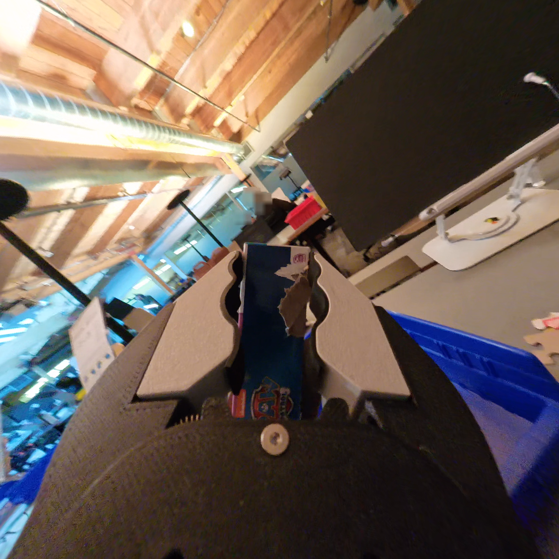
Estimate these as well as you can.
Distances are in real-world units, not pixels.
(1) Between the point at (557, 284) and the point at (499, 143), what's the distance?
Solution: 222 millimeters
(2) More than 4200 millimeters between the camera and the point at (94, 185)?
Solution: no
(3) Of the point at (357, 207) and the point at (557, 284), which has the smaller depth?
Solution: the point at (557, 284)
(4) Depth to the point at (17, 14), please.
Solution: 1609 millimeters
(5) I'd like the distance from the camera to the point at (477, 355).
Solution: 231 millimeters
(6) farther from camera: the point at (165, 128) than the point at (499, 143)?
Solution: yes
